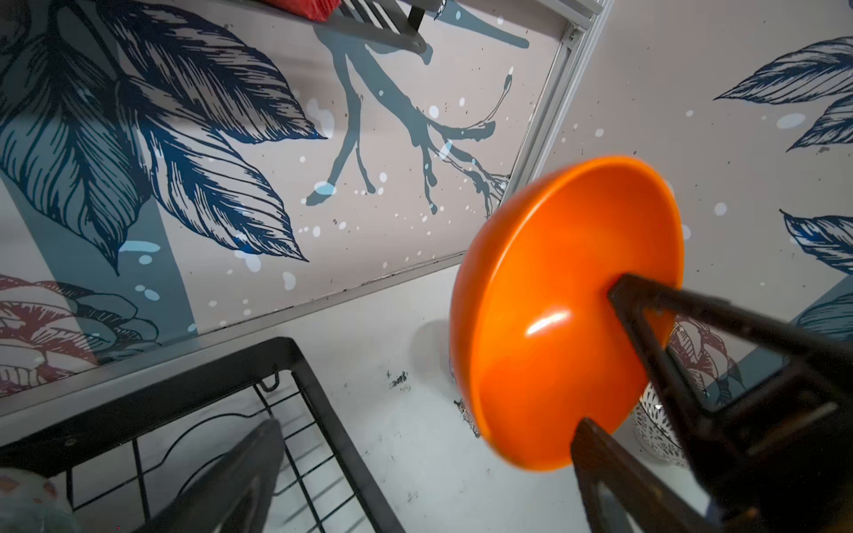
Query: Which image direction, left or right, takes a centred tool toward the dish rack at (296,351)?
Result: left
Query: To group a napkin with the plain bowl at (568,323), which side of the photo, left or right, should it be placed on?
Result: right
